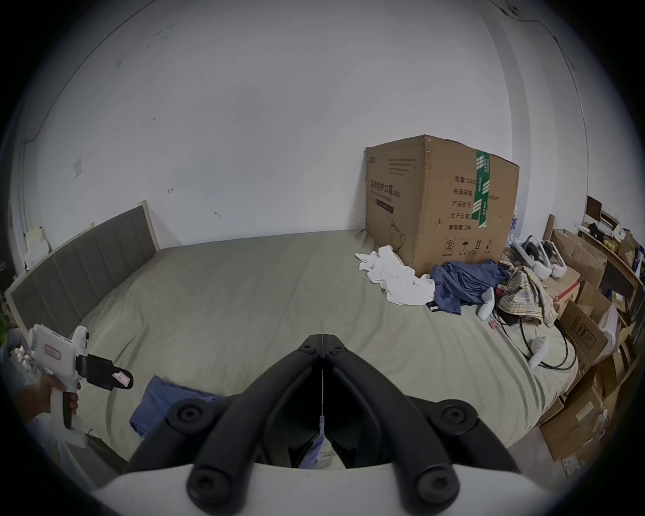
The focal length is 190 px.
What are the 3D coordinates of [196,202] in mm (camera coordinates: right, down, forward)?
(-808, -360, 1019)

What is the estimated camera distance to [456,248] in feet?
1.936

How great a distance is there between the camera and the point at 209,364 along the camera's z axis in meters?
0.357

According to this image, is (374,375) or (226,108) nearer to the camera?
(374,375)

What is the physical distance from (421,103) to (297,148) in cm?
85.6

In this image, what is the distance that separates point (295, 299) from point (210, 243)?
83.0 centimetres

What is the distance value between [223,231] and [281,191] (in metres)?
0.456

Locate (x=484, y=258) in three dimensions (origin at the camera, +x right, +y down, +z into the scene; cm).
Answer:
(69.0, -0.2, 62.3)

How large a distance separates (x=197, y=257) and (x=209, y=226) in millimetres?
287

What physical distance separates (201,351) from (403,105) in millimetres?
1488

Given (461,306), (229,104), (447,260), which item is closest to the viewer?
(461,306)

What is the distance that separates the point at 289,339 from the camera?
44.2 centimetres

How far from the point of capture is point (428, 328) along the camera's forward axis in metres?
0.438

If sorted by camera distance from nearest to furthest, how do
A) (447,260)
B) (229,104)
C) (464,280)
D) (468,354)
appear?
(468,354)
(464,280)
(447,260)
(229,104)

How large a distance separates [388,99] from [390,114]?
10.2 centimetres

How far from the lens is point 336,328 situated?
472 millimetres

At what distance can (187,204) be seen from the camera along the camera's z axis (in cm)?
101.7

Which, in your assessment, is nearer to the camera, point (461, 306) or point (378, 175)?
point (461, 306)

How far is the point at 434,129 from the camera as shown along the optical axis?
914mm

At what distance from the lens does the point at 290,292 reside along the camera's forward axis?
0.620 metres

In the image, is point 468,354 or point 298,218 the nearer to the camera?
point 468,354

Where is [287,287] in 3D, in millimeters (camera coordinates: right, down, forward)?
(-121, 99, 641)

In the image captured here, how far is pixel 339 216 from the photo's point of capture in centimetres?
115.4
